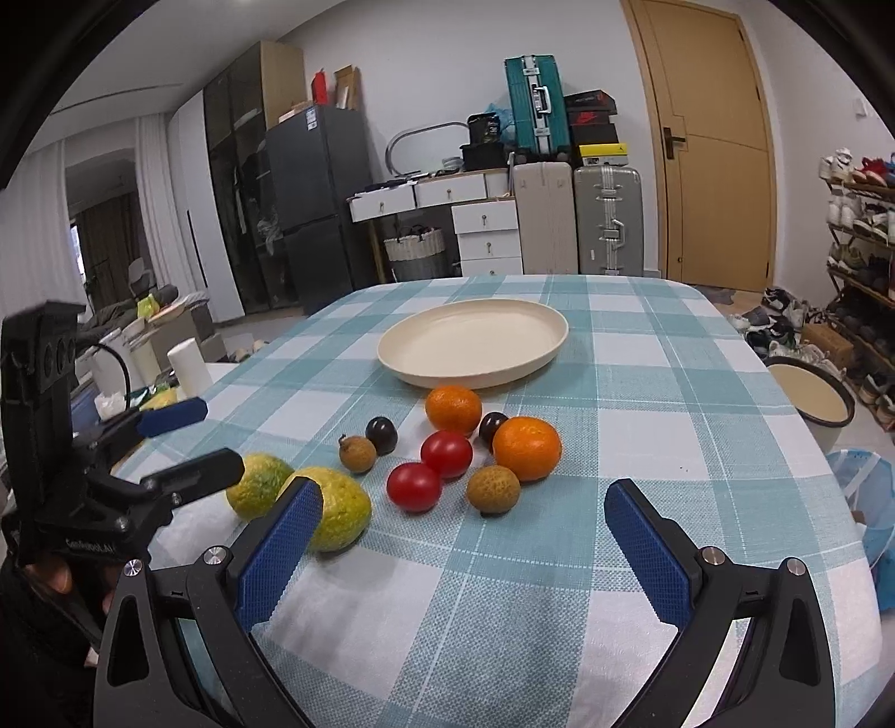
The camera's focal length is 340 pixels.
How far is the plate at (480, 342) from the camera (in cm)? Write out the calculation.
True span ≈ 20.4 cm
Opposite edges: (378, 349), (565, 339)
Span in pixels = √((565 - 378)² + (349 - 339)²) = 187 px
Distance = focal length · true span / span in pixels = 340 · 20.4 / 187 = 37.1 cm
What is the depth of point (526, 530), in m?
0.18
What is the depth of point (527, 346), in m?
0.37
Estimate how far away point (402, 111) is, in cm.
194.1
